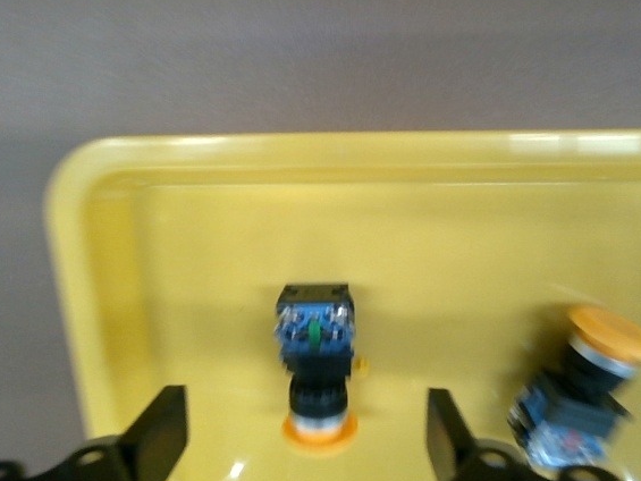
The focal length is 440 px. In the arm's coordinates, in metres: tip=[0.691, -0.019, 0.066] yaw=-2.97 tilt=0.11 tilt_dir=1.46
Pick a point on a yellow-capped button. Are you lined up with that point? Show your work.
Yellow-capped button: at (317, 364)
Spot straight below the gripper: (318, 353)
Offset right in the picture ≈ 0.000 m
Offset up in the picture ≈ -0.006 m
Picture right, in the arm's axes = (cos(yaw), sin(yaw)) = (cos(-2.97), sin(-2.97)) = (-0.985, -0.171)
Picture up, in the arm's axes = (-sin(yaw), cos(yaw)) = (0.171, -0.985)
Move = offset right × picture right + offset up × picture up = 0.000 × (-0.985, -0.171) + (-0.006) × (0.171, -0.985) = (-0.001, 0.006) m
Target = tip + move = (0.691, -0.019) + (-0.001, 0.006) = (0.690, -0.013) m
Distance to move = √((-0.001)² + 0.006²) = 0.006 m
Lined up (within 0.02 m)? 0.006 < 0.02, so yes
